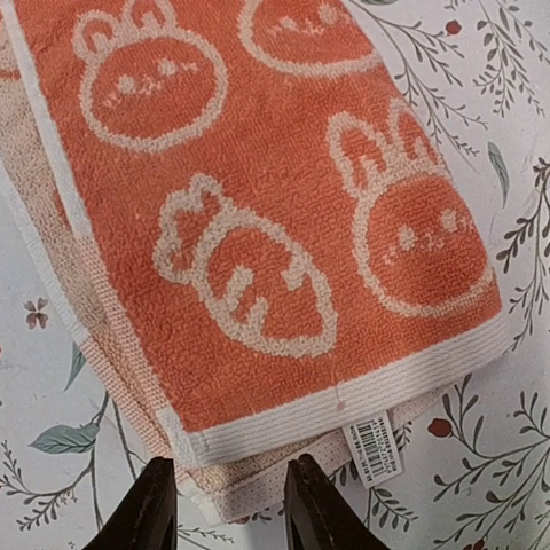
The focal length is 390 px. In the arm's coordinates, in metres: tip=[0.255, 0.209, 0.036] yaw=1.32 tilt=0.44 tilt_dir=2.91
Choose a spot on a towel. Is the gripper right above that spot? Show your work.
Towel: at (229, 492)
Going straight down, the gripper lands at: (230, 439)
Error right in the picture ~ -0.002 m
Error up in the picture ~ -0.022 m
Picture right, in the arm's axes = (cos(yaw), sin(yaw)) = (cos(1.32), sin(1.32)) = (0.248, 0.969)
Picture up, in the arm's axes = (-sin(yaw), cos(yaw)) = (-0.969, 0.248)
Move = error right * picture right + error up * picture up = -0.002 * (0.248, 0.969) + (-0.022) * (-0.969, 0.248) = (0.021, -0.007) m
Target = tip + move = (0.255, 0.209) + (0.021, -0.007) = (0.276, 0.202) m
Distance to move = sqrt(0.021**2 + (-0.007)**2) = 0.022 m
Lined up (within 0.02 m)? 0.022 >= 0.02, so no
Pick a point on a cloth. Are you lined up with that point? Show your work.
Cloth: at (71, 269)
Going straight down, the gripper lands at: (230, 439)
Error right in the picture ~ -0.051 m
Error up in the picture ~ 0.055 m
Picture right, in the arm's axes = (cos(yaw), sin(yaw)) = (cos(1.32), sin(1.32)) = (0.248, 0.969)
Picture up, in the arm's axes = (-sin(yaw), cos(yaw)) = (-0.969, 0.248)
Move = error right * picture right + error up * picture up = -0.051 * (0.248, 0.969) + 0.055 * (-0.969, 0.248) = (-0.066, -0.036) m
Target = tip + move = (0.255, 0.209) + (-0.066, -0.036) = (0.189, 0.173) m
Distance to move = sqrt((-0.066)**2 + (-0.036)**2) = 0.075 m
Lined up (within 0.02 m)? 0.075 >= 0.02, so no
